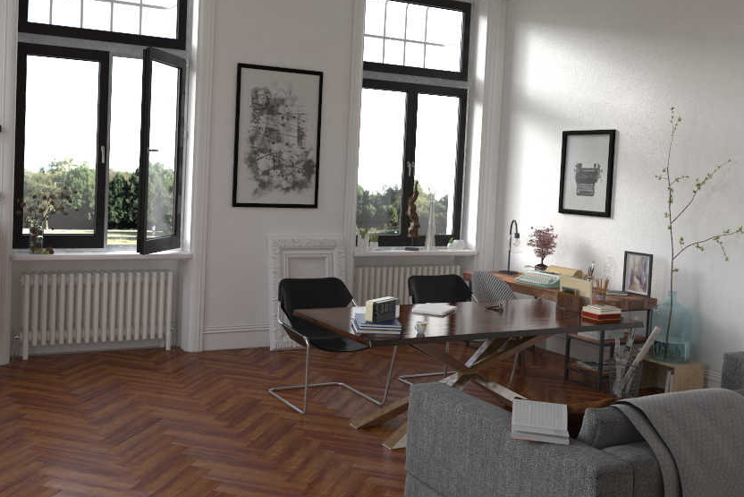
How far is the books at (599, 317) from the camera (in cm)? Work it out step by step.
Endpoints: (581, 315), (621, 319)
Physical size: about 28.0 cm
Size in pixels = sqrt((621 - 581)^2 + (319 - 315)^2) = 40 px
Focal length: about 790 px
Distance = focal length * physical size / size in pixels = 790 * 28.0 / 40 = 553.0 cm
